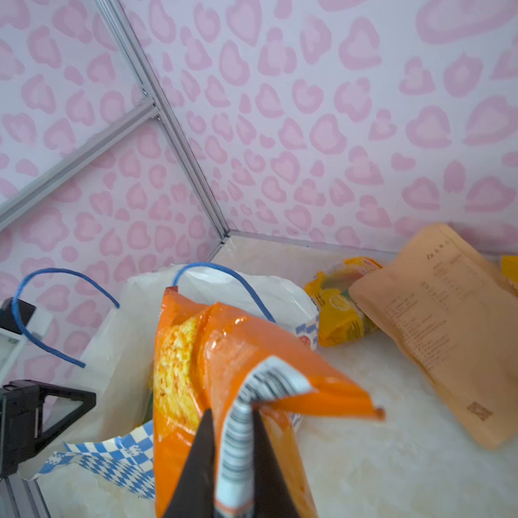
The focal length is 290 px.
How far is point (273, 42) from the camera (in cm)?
48.9
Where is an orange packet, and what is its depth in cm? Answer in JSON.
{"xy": [229, 360], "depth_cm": 9.0}
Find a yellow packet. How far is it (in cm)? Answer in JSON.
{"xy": [345, 324], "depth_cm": 47.6}
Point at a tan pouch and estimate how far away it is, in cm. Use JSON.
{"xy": [503, 362], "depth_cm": 34.0}
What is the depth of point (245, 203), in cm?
81.2
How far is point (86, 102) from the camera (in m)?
0.626
